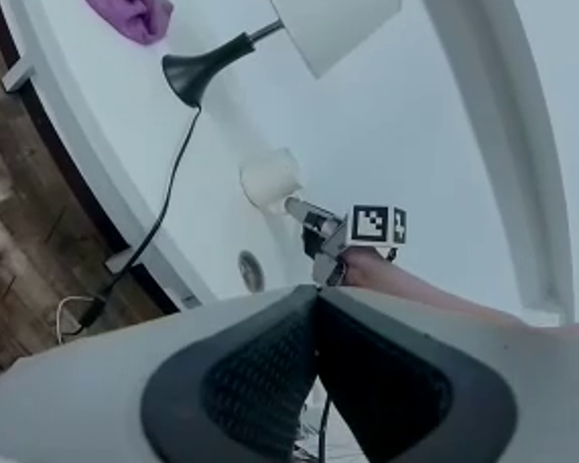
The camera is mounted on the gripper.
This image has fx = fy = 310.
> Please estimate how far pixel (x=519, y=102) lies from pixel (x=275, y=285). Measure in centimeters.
80.7 cm
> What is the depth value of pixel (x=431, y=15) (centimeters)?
61.2 cm
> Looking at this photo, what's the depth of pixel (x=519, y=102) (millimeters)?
678 mm
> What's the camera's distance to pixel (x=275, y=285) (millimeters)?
495 mm
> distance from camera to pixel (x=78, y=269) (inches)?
36.2 in
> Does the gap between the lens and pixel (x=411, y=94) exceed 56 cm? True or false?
true
